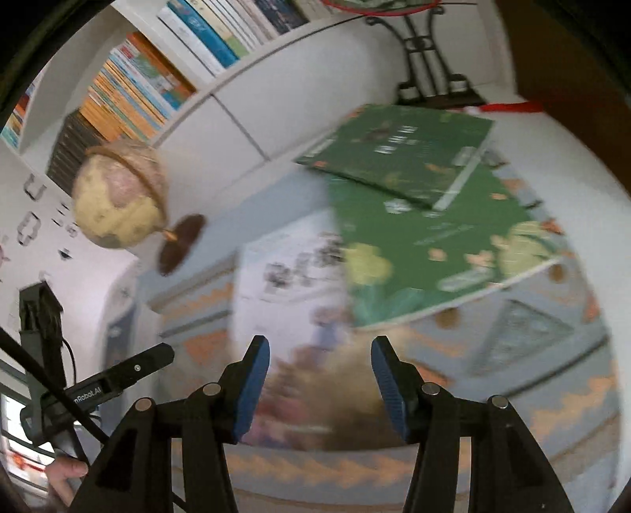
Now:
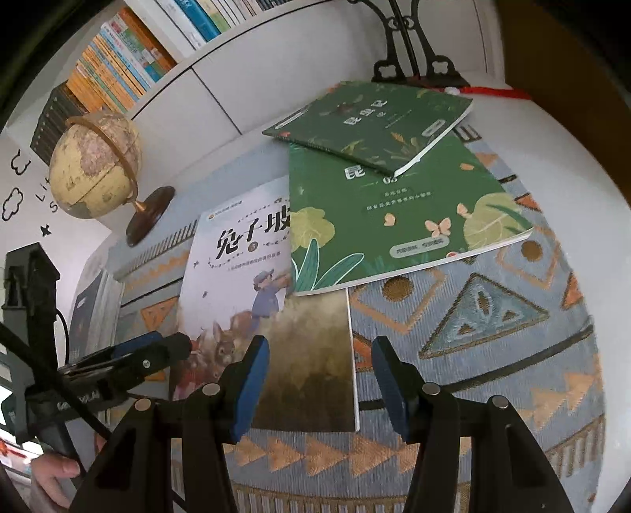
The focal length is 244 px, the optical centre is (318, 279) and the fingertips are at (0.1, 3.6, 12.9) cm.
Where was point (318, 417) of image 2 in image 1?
[391, 438]
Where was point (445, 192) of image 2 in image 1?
[482, 224]
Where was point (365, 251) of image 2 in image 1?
[418, 285]
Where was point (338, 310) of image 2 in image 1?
[399, 342]
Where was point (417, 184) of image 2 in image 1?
[455, 217]
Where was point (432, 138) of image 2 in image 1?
[462, 167]
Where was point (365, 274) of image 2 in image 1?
[420, 307]
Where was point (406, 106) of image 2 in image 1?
[433, 132]
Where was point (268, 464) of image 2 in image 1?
[334, 482]
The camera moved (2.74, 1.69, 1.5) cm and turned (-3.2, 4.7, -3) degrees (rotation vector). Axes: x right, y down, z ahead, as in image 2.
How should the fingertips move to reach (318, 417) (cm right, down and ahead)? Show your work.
Same point in image 1: (391, 438)
Lens distortion: too large to triangulate
Depth by eye ~ 12.6 cm
Right of the camera ~ 0.0 cm
Down from the camera ~ 8.0 cm
From the fingertips = (right, down, depth) - fingertips = (0.0, 8.0, 12.6) - (0.1, 3.6, 12.9) = (-0.1, 4.4, -0.3) cm
Would closing now pinch that exact spot? no
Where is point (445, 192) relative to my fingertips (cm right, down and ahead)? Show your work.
Same point in image 1: (482, 224)
Lens distortion: too large to triangulate
Depth by eye ~ 15.1 cm
Right of the camera ~ 9.2 cm
Down from the camera ~ -6.3 cm
From the fingertips = (right, down, depth) - fingertips = (9.2, -6.3, 15.1) - (0.1, 3.6, 12.9) = (9.1, -9.9, 2.2) cm
Would closing now pinch that exact spot? no
